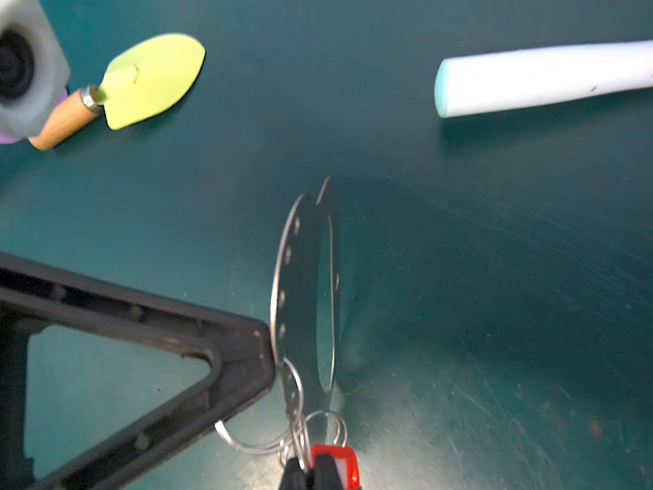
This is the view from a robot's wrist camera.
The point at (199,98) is 0cm above the table.
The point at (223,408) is 13cm above the table.
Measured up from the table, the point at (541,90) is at 2cm.
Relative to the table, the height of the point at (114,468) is 14cm.
